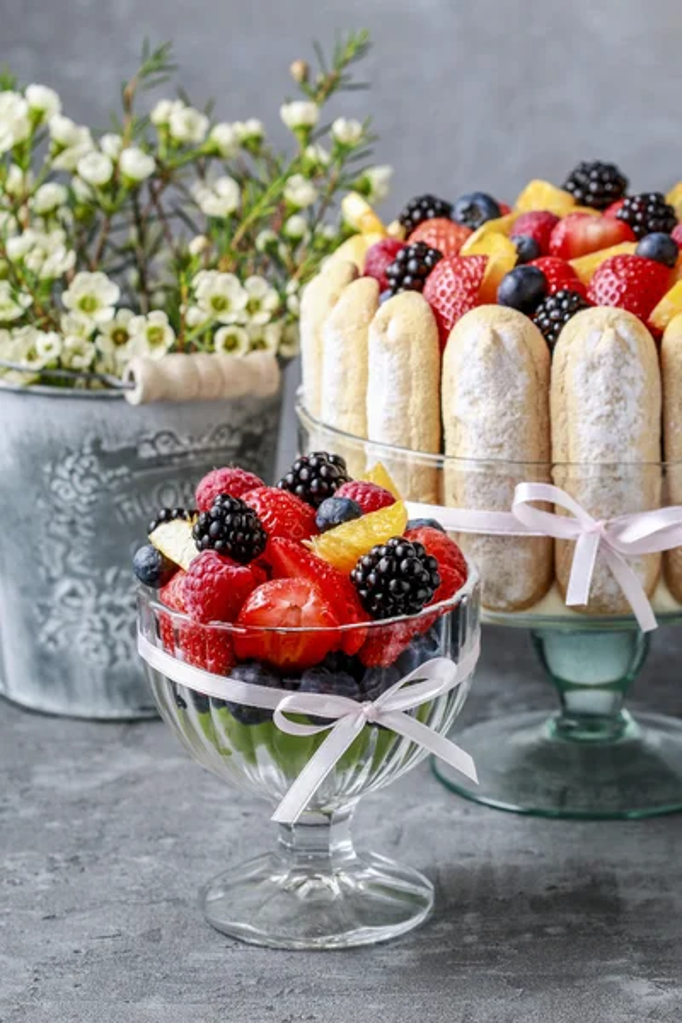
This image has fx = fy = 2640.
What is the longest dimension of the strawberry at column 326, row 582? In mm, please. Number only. 39
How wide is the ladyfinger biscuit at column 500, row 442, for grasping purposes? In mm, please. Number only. 34
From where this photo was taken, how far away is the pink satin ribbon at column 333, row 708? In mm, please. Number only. 773
